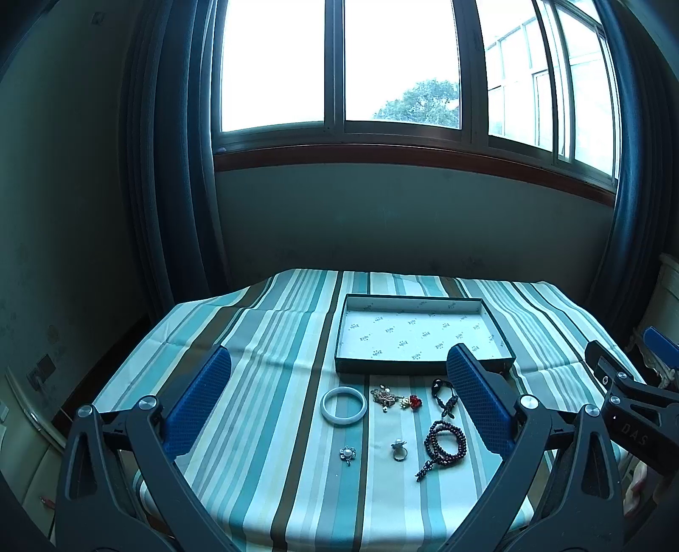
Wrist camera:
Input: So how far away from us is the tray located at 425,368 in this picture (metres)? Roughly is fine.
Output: It's 0.40 m away.
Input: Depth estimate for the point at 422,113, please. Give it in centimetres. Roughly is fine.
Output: The camera is 89 cm from the point at 422,113.
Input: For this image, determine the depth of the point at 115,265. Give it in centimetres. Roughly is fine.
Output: 103 cm from the camera.
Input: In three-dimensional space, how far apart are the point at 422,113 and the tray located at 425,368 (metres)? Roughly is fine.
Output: My estimate is 0.98 m.
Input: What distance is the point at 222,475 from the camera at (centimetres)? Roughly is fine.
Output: Estimated at 24 cm.
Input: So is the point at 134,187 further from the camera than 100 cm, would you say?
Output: No
